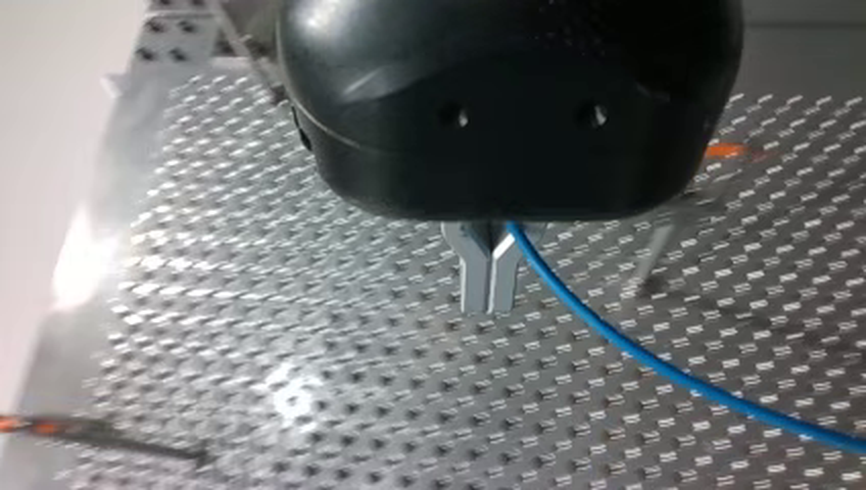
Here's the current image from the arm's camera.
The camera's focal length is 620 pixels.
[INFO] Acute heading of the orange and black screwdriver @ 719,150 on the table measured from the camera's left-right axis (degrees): 8
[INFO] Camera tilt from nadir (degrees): 25
